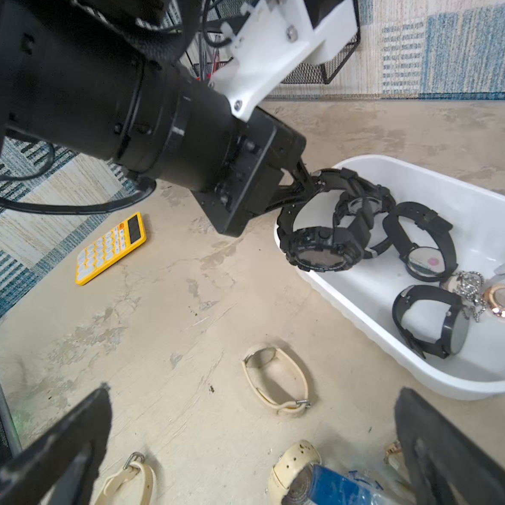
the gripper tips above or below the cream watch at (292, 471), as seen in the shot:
Above
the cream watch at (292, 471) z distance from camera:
8 inches
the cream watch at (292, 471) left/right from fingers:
Right: 1 inch
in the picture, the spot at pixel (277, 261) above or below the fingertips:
Above
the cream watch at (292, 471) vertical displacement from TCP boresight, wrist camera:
Down: 5 inches
